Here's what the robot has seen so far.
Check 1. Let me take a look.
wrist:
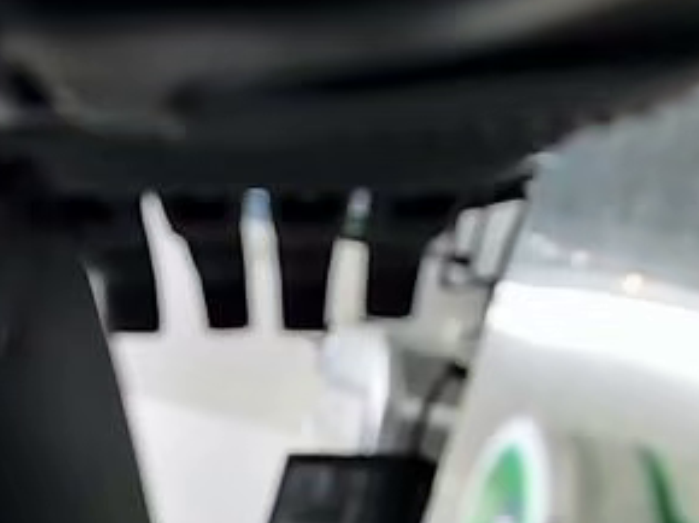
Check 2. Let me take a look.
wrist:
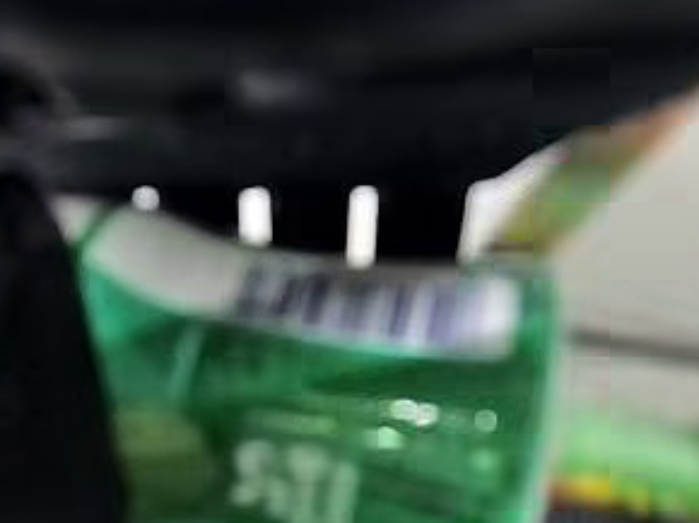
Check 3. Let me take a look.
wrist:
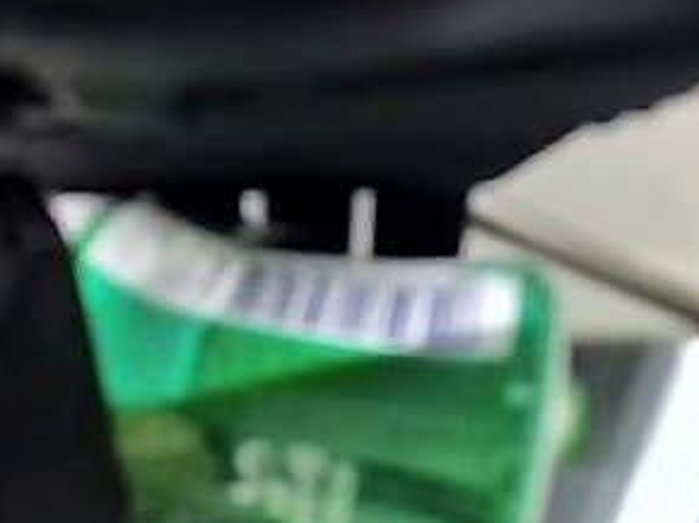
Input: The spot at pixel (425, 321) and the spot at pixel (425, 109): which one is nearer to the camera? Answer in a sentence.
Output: Pretty sure it's the spot at pixel (425, 109).
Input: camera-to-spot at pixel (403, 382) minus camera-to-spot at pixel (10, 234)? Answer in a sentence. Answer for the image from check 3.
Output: The gap is 26 mm.
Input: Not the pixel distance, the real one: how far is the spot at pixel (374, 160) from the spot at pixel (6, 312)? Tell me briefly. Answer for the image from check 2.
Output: 40 mm
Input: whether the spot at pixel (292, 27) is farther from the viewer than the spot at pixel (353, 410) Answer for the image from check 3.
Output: Nope.
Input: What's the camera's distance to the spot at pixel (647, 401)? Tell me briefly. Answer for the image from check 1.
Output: Somewhere near 349 mm.
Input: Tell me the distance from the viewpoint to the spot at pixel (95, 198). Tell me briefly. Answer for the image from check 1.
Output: Depth: 79 mm.
